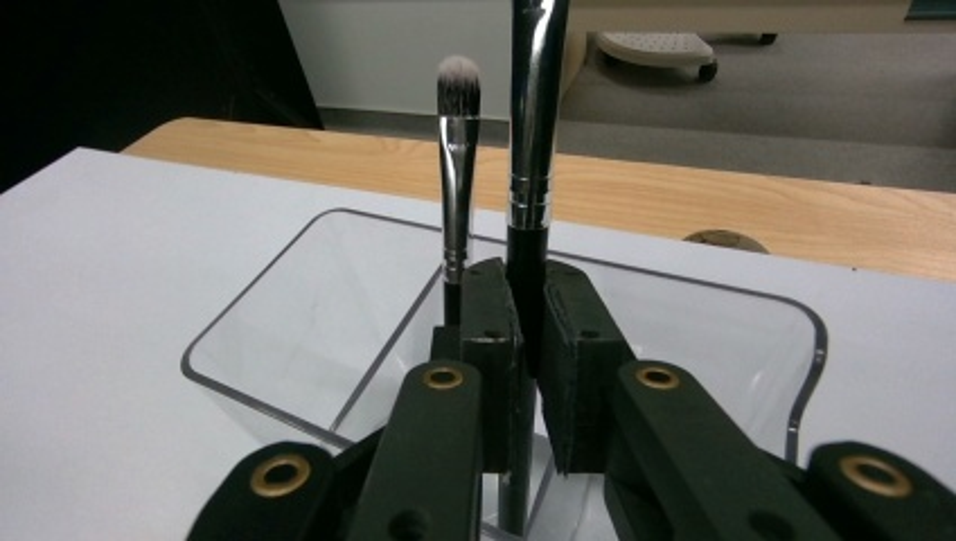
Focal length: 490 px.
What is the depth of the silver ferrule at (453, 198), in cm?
11.5
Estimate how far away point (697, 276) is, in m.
0.237
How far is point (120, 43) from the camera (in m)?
1.125
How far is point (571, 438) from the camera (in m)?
0.078
